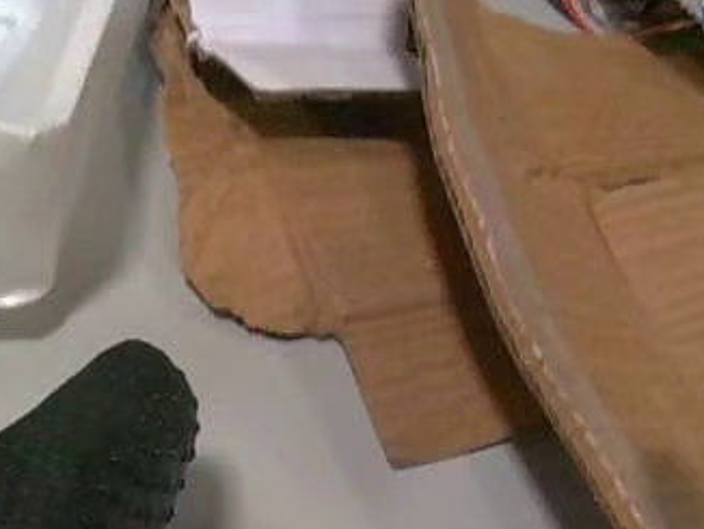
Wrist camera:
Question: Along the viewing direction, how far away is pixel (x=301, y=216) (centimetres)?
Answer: Around 18 centimetres.

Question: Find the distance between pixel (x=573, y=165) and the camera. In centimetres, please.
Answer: Approximately 20 centimetres.

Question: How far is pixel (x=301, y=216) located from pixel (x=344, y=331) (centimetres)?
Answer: They're about 3 centimetres apart.

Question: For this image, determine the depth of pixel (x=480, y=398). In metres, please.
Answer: The camera is 0.16 metres from pixel (x=480, y=398).

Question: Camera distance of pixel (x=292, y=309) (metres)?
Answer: 0.17 metres from the camera.

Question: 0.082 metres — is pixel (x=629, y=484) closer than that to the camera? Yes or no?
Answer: no

